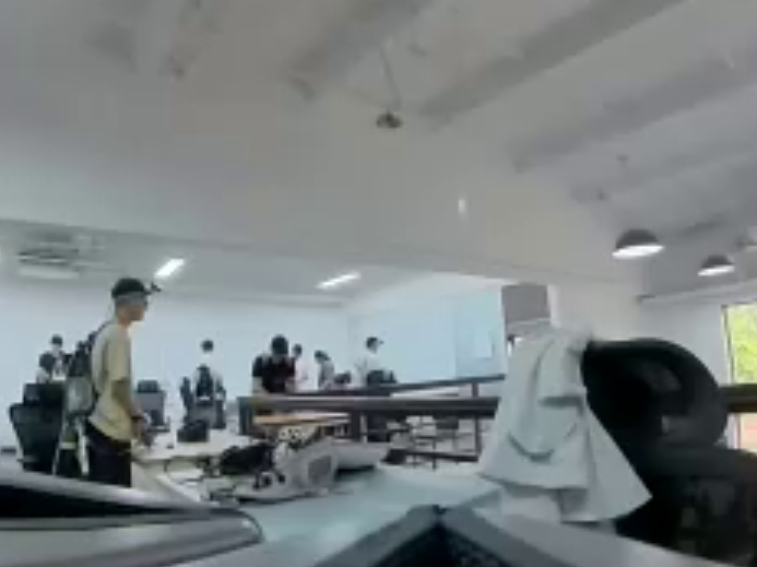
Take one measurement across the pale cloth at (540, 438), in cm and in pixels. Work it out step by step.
Real span ~ 17.2 cm
Opposite edges: (480, 463), (593, 418)
Apparent span = sqrt((593 - 480)**2 + (463 - 418)**2) = 122 px
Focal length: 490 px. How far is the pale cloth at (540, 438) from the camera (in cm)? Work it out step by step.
Distance = focal length * real span / apparent span = 490 * 17.2 / 122 = 69.1 cm
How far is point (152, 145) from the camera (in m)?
3.883
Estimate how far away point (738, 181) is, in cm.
628.6
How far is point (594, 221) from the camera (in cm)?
734.7
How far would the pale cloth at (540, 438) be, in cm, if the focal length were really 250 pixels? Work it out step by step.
Distance = focal length * real span / apparent span = 250 * 17.2 / 122 = 35.2 cm
